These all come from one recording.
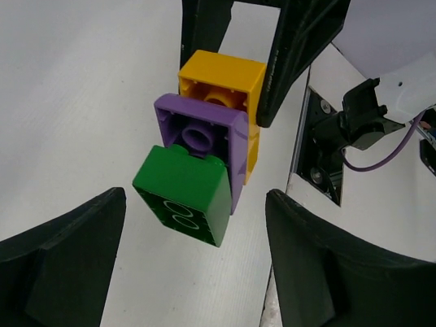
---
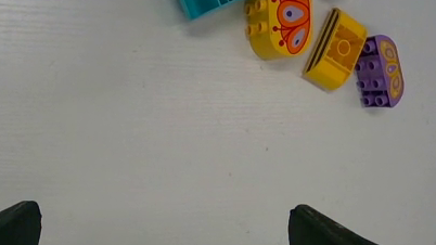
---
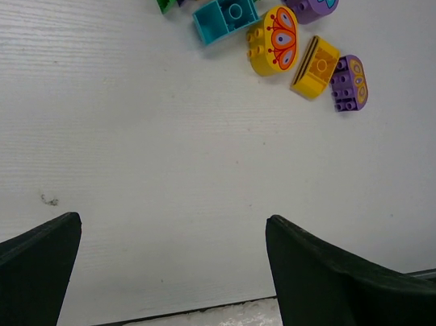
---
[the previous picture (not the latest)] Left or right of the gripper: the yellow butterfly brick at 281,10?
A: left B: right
B
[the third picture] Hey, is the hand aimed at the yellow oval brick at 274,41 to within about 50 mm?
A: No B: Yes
A
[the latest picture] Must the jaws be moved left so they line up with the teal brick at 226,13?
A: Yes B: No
B
